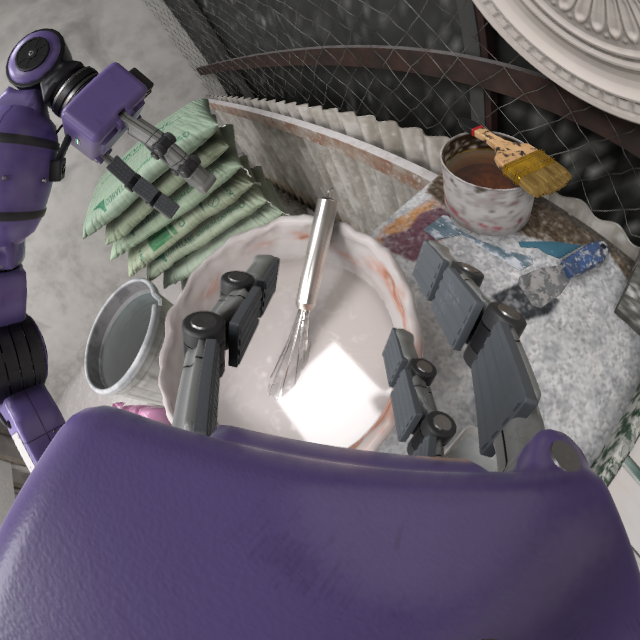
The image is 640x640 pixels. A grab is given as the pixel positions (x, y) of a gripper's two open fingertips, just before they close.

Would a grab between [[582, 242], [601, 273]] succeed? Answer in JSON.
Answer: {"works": true}

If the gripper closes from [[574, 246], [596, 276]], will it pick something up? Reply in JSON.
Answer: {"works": true}

